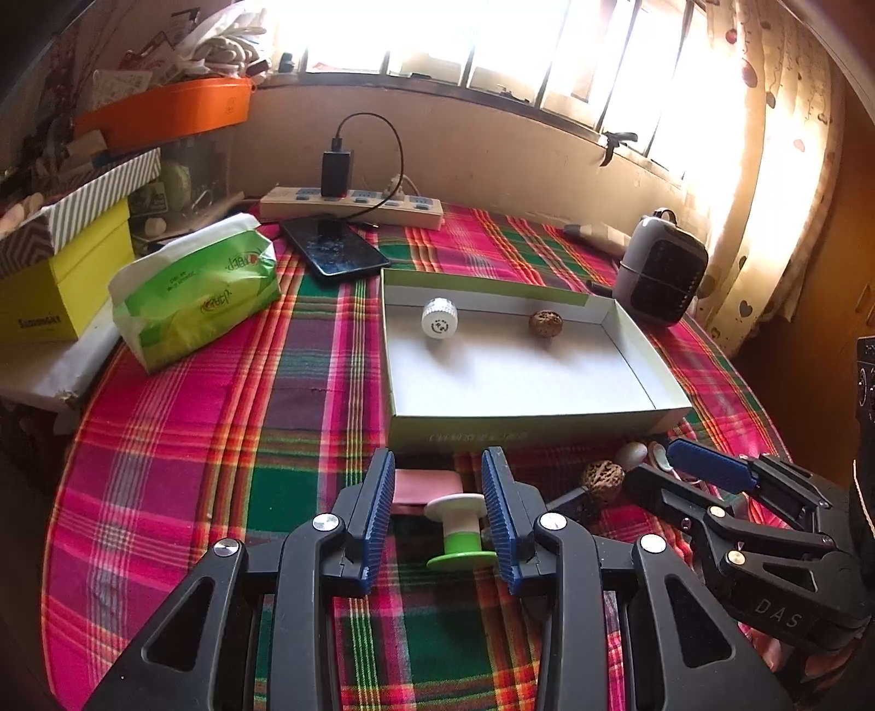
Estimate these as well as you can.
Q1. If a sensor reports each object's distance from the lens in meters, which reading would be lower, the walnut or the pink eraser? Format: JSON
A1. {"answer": "the pink eraser"}

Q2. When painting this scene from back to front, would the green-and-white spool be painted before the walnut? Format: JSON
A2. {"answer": "no"}

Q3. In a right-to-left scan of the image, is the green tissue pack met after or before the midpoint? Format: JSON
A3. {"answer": "after"}

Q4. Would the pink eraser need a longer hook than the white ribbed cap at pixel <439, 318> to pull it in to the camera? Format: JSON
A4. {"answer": "no"}

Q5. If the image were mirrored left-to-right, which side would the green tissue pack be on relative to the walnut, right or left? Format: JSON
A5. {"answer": "right"}

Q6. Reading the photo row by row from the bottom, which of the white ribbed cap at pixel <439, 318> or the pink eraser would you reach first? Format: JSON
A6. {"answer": "the pink eraser"}

